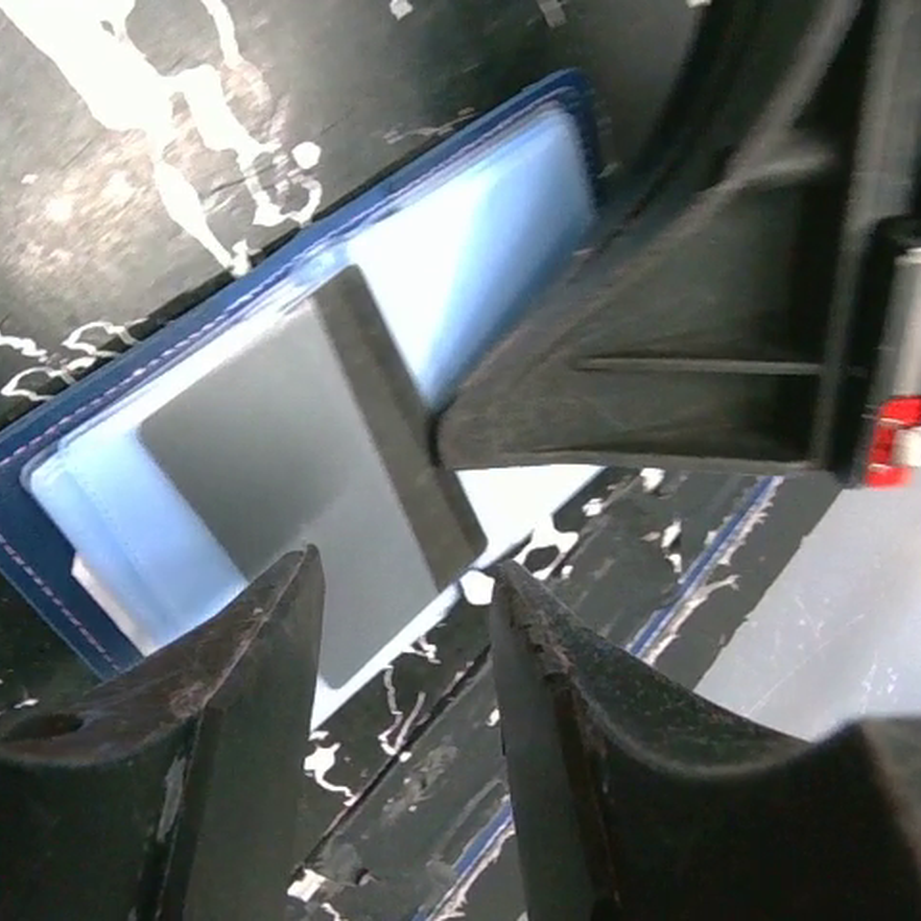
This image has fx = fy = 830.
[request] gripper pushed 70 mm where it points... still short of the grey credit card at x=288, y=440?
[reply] nope
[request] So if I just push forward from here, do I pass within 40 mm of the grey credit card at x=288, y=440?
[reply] yep
